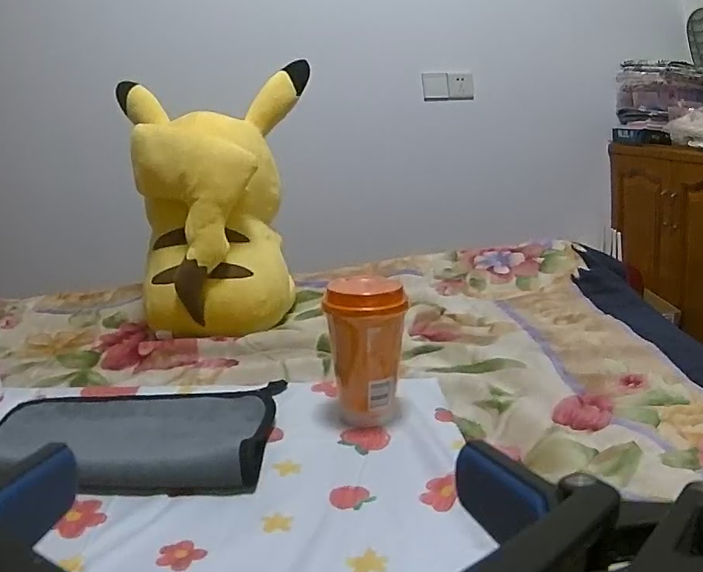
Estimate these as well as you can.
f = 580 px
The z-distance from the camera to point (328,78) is 1.76 m.
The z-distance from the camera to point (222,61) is 1.72 m.
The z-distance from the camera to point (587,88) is 1.81 m.
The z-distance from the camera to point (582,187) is 1.89 m.
